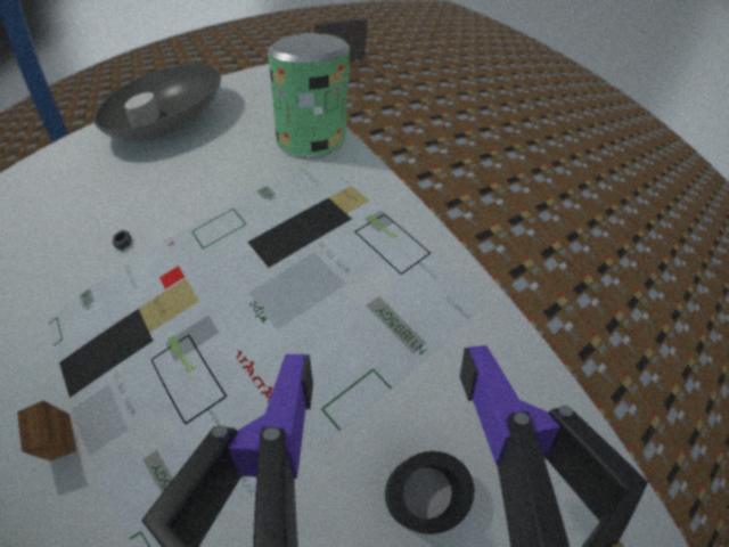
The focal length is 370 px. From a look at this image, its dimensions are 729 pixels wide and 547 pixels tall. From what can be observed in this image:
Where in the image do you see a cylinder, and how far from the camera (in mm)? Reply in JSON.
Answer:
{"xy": [141, 109], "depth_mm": 358}

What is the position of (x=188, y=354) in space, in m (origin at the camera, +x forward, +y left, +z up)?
(0.224, 0.119, -0.055)

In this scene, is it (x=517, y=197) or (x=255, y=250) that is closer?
(x=255, y=250)

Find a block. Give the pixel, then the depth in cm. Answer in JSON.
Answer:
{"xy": [46, 431], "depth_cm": 15.0}

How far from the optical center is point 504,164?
6.256 feet

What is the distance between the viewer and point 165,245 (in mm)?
277

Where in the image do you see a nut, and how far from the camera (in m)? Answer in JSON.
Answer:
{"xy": [122, 239], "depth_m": 0.267}

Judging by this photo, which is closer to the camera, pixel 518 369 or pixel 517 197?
pixel 518 369

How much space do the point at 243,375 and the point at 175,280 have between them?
9.8 cm

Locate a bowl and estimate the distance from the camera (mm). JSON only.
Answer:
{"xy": [169, 99], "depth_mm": 416}

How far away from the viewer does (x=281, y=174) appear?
33.4cm

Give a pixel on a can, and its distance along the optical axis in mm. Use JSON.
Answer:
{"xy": [310, 94], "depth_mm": 290}

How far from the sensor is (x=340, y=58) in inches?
10.84

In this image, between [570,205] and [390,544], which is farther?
[570,205]

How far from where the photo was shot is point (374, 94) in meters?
2.28

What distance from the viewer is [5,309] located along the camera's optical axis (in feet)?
0.73

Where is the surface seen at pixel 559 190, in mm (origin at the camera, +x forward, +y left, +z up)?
(1823, -1102, 466)

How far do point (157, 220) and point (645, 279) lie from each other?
2028mm

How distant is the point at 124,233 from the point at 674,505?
1.81 meters

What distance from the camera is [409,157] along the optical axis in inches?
73.27

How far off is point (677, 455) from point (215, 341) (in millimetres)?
1716

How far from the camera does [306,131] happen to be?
32.2cm
